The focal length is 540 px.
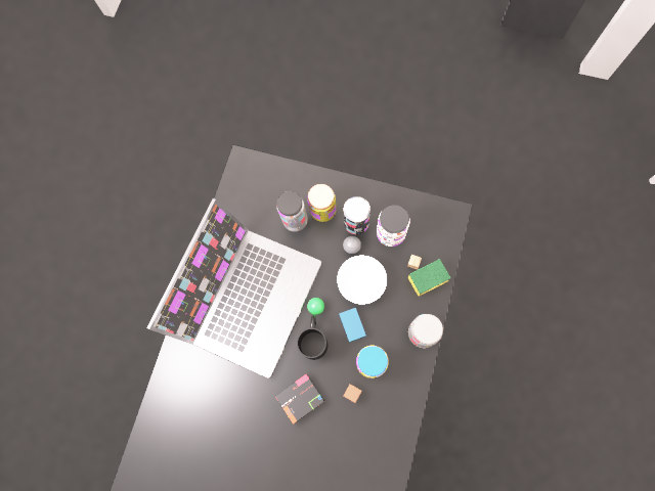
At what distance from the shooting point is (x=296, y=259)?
55.93 inches

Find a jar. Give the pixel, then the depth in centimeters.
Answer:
(392, 225), 130.9 centimeters

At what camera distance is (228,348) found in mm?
1370

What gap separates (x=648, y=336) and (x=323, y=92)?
60.61 inches

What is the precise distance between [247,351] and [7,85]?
1.79 m

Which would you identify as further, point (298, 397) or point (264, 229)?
point (264, 229)

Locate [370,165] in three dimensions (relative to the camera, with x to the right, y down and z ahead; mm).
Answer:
(173, -320, 2160)

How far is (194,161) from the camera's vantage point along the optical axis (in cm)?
220.0

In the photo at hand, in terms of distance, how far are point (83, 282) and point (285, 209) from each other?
1164 millimetres

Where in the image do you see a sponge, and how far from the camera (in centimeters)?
[429, 277], 136.3 centimeters

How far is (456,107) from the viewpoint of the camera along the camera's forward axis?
220.6cm

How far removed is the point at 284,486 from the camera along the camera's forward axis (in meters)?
1.29

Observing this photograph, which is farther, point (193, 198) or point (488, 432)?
point (193, 198)

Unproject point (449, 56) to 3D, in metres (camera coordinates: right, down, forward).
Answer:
(0.511, -0.789, 2.267)

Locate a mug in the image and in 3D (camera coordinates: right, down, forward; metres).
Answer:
(312,342), at (-0.038, 0.245, 1.372)

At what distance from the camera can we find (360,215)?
1.33 meters

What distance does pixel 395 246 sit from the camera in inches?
56.03

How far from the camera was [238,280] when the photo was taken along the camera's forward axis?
1.41m

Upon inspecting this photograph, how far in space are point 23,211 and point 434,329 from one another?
1762 mm

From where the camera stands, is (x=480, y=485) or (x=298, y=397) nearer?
(x=298, y=397)

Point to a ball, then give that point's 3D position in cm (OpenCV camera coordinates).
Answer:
(351, 244), at (6.2, -0.1, 138.8)
